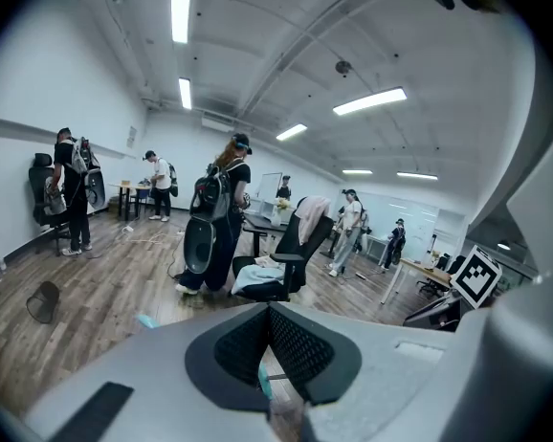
**Check: point column 179, row 118 nearer than 6.9 meters to camera?**
Yes.

**Not the pixel distance, the real one: how far is point column 332, row 247 from point column 179, row 118?**
5.99 meters.

**Camera distance of point column 343, row 162?**
5.91 meters.

**Tell me how far into the scene point column 224, row 181 sits, measured from the camera.**
1.06 meters.

**farther from camera: point column 332, row 247 or point column 324, row 204?**
Point column 332, row 247.

**How far back from the lens is point column 380, row 188?**
4.90 meters.

**What is the distance between the camera and point column 348, row 278?**
2.49 meters.

**Using depth, how far is point column 343, row 162 from point column 224, row 181?**
6.34 meters.

